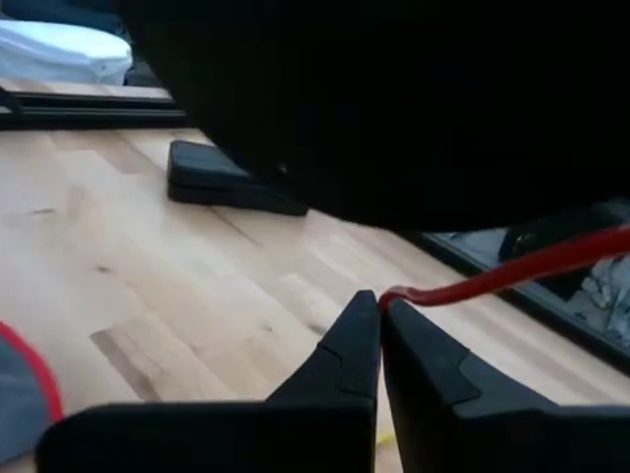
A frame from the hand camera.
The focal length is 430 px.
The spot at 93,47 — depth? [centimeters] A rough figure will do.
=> 151cm
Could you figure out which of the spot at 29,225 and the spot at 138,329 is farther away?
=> the spot at 29,225
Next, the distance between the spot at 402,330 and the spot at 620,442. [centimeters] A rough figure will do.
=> 5cm
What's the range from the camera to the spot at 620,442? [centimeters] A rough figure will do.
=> 3cm
